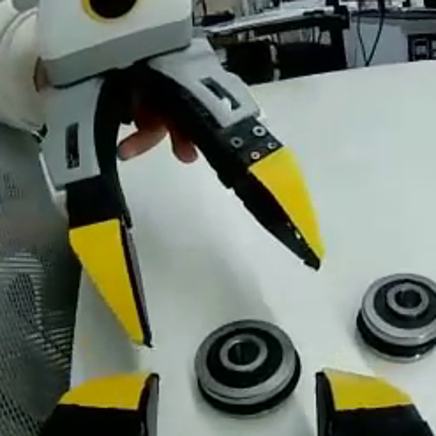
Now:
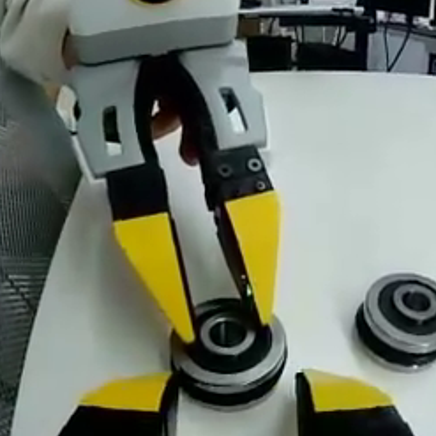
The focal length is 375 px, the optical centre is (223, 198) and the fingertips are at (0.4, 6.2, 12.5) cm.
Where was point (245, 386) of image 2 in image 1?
[263, 397]
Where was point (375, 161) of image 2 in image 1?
[361, 163]
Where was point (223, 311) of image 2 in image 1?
[238, 333]
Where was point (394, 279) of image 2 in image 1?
[387, 281]
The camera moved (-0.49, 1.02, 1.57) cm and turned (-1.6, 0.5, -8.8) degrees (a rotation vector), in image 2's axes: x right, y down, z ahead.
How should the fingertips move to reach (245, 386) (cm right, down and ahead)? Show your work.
Match in image 1: (263, 397)
Lens distortion: too large to triangulate
Estimated depth ≈ 11.0 cm
Right of the camera ≈ 0.7 cm
Down from the camera ≈ 6.1 cm
From the fingertips = (right, down, depth) - fingertips = (0.7, 6.1, 11.0) - (0.4, 6.2, 12.5) = (0.3, -0.1, -1.5) cm
Between the fingers? yes
